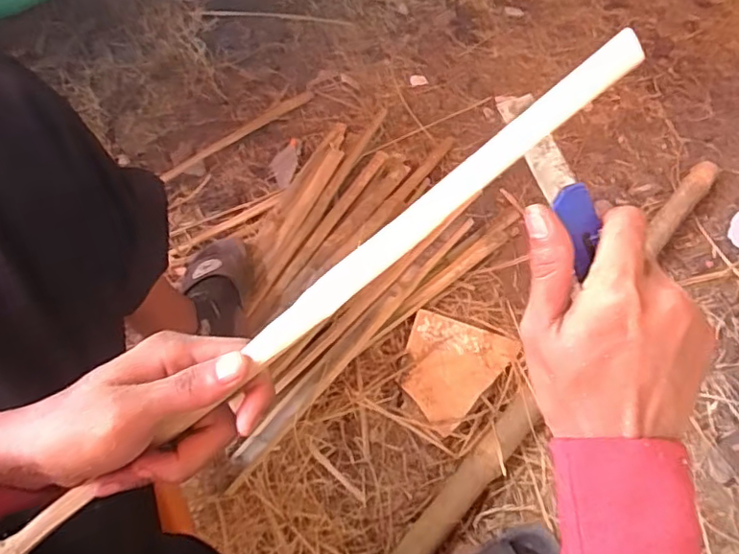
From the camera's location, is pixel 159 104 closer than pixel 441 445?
No

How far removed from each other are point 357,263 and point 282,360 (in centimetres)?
52.1

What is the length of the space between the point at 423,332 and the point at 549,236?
0.569 m

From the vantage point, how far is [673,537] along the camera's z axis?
24.7cm

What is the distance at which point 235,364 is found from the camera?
28.2 centimetres

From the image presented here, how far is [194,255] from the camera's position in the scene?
2.829 feet

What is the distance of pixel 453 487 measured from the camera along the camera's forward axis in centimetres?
73.0

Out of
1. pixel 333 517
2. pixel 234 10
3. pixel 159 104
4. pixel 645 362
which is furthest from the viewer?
pixel 234 10

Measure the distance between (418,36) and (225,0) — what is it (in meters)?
0.382

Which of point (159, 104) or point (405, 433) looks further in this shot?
point (159, 104)

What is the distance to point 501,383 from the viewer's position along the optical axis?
80.4 cm

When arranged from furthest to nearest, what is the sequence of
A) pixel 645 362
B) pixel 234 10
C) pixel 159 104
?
pixel 234 10
pixel 159 104
pixel 645 362

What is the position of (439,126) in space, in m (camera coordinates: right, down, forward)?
(0.125, -0.270, 1.012)

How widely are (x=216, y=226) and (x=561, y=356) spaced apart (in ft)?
2.433

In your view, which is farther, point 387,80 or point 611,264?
point 387,80

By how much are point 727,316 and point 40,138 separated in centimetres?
90.3

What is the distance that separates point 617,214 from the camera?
0.268 metres

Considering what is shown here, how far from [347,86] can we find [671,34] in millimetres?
658

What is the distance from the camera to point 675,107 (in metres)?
1.028

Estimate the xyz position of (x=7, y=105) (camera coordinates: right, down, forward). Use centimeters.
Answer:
(-23.5, -11.2, 37.3)

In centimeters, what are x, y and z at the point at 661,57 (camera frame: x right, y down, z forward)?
(56.7, -42.7, 107.3)

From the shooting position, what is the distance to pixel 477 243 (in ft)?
2.920

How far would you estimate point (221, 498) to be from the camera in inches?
27.87
